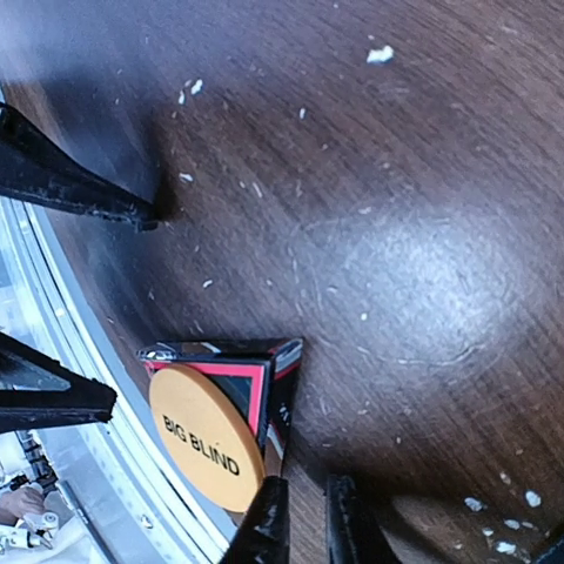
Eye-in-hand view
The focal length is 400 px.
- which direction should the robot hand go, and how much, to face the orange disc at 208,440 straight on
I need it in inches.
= left: 1.0 and up: 0.3
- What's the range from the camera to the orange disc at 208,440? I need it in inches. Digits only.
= 3.9
